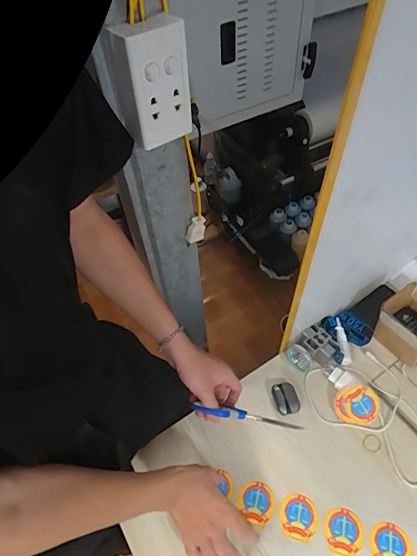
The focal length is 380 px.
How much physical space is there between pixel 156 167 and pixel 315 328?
48.1 cm

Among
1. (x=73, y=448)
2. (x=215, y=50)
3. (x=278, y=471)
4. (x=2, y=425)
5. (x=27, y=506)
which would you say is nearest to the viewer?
(x=2, y=425)

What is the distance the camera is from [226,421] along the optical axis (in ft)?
2.463

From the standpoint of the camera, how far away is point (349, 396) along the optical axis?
29.05 inches

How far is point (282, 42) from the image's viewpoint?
1.190 metres

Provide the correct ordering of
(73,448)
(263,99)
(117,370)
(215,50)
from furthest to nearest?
1. (263,99)
2. (215,50)
3. (117,370)
4. (73,448)

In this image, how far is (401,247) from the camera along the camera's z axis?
991mm

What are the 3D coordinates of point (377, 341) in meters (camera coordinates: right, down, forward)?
(0.361, 0.136, 0.815)

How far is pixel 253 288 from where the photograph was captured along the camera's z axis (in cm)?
196.6

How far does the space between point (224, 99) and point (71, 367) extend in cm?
106.9

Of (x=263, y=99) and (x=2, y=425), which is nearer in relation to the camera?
(x=2, y=425)

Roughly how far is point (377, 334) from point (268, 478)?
0.365 meters

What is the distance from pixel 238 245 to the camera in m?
2.055

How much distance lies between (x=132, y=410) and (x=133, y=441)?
44 millimetres

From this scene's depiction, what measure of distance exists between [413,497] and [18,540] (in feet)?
2.018

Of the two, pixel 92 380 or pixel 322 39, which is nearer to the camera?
pixel 92 380

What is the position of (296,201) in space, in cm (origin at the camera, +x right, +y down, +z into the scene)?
(44.7, -38.8, 194.1)

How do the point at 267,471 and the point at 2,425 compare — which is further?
the point at 267,471

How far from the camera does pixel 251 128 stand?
5.400ft

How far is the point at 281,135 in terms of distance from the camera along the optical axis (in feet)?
5.067

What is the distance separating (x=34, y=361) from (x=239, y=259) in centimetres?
169.6

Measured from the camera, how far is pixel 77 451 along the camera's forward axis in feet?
1.526

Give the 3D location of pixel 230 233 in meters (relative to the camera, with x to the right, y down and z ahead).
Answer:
(0.117, -0.243, 2.069)
